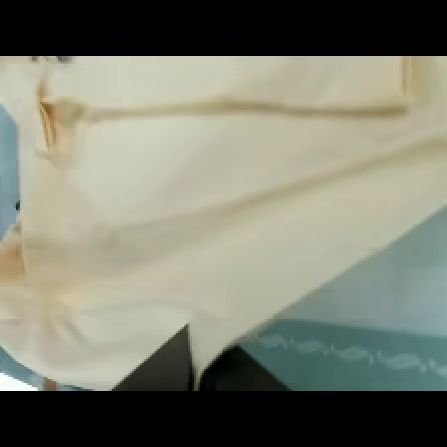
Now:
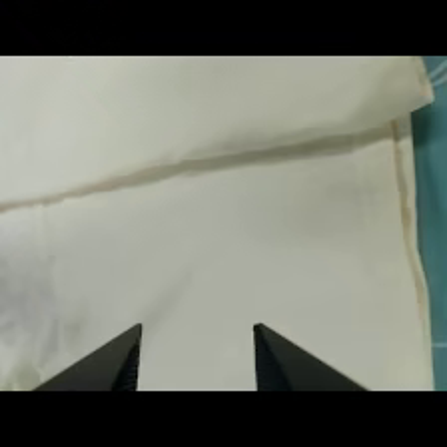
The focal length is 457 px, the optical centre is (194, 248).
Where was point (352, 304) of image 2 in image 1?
out of view
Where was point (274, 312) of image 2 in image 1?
out of view
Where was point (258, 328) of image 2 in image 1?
on the gripper
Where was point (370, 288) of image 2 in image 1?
out of view
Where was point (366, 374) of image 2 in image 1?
out of view
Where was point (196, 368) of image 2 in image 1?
out of view
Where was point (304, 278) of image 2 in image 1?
out of view
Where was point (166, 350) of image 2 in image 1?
out of view
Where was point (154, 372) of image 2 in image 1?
out of view
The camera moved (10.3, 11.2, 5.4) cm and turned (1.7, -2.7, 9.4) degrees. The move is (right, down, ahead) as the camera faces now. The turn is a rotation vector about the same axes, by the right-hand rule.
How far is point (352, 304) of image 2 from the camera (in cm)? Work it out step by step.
Same point in image 1: out of view, so can't triangulate
Depth by eye ≈ 23.7 cm
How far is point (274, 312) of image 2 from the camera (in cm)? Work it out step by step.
Same point in image 1: out of view, so can't triangulate
Depth by eye ≈ 27.3 cm
